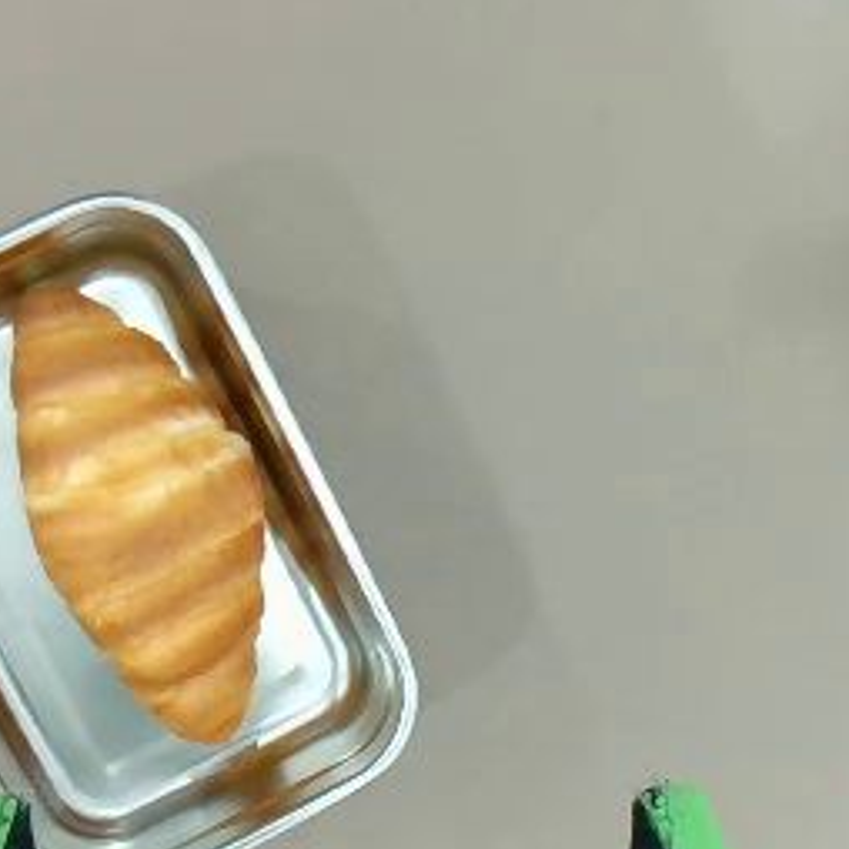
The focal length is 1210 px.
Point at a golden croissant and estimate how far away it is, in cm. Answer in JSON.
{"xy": [142, 482], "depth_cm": 33.8}
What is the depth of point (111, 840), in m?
0.378
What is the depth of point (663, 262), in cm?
40.1
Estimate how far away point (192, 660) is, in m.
0.353
